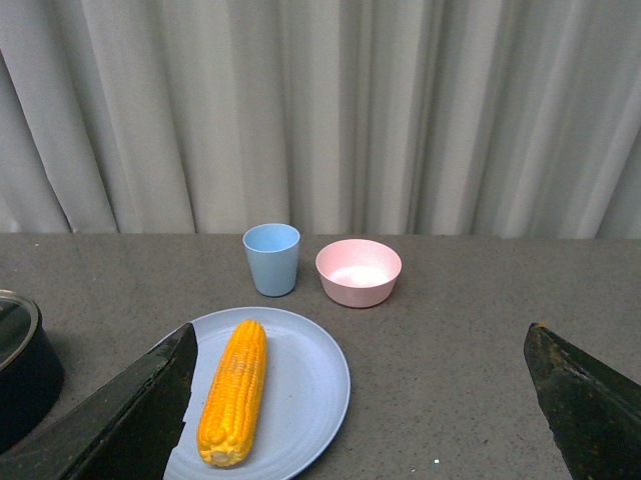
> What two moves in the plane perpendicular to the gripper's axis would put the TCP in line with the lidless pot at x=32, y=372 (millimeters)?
It's 284 mm to the left and 225 mm down.
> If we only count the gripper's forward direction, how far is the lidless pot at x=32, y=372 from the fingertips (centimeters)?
It's 18.8 cm.
